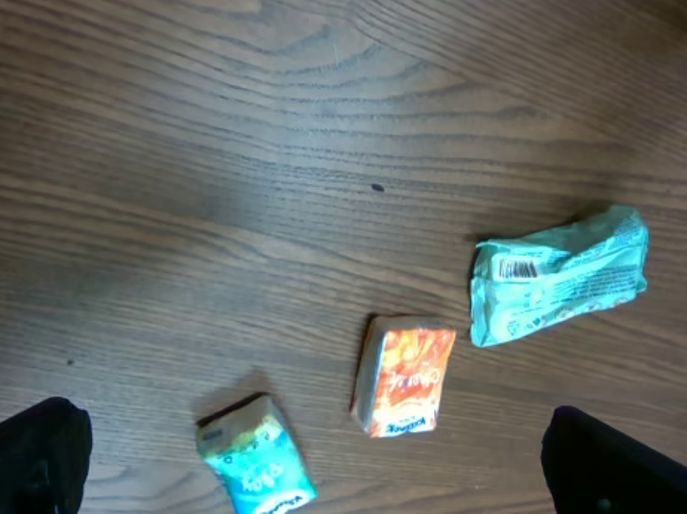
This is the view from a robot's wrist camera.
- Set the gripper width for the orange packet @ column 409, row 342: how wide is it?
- 2.2 inches
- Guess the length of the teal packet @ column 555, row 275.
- 4.7 inches
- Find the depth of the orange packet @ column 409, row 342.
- 11.7 inches
